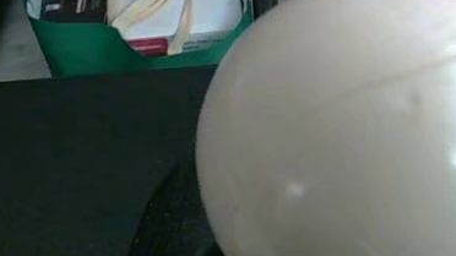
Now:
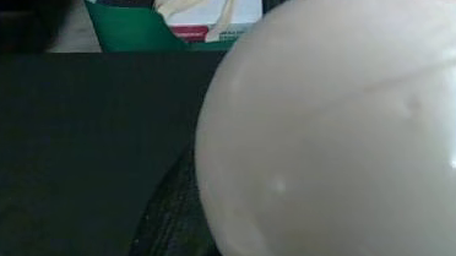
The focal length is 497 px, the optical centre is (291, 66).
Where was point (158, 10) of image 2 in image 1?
[112, 24]
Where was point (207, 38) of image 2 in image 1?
[170, 50]
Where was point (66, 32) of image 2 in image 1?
[2, 51]
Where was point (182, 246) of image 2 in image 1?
on the gripper
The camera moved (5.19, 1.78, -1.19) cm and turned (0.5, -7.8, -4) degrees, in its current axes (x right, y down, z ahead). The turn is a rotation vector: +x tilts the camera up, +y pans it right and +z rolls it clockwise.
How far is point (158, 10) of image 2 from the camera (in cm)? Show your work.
In image 1: (112, 24)
Lens distortion: small
Without the rotation = (112, 24) rotated by (-0.5, 7.8, 4) degrees = (188, 20)
Disparity in x = 188 - 158 = 30 px
Pixels from centre = 188 - 291 = -103 px
Depth = (focal length * move right - pixels from centre * move ahead) / disparity = (497 * 5.19 - (-103) * (-1.19)) / 30 = (2579.43 - 122.57) / 30 = 2456.86 / 30 = 81.9 cm
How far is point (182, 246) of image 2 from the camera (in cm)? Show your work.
In image 1: it moves with the camera, so can't triangulate
Depth: about 6.3 cm
